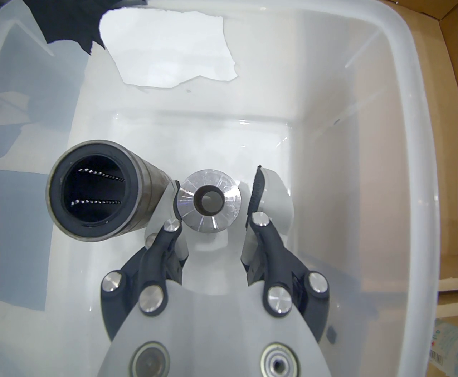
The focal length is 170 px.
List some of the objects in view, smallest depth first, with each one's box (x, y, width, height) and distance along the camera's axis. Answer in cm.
1. torn white paper: [100, 8, 137, 80]; 9.3 cm
2. metal cylindrical bearing: [46, 140, 124, 102]; 9.8 cm
3. metal cylindrical bearing: [177, 170, 64, 63]; 10.5 cm
4. clear plastic bin: [0, 0, 439, 377]; 11.1 cm

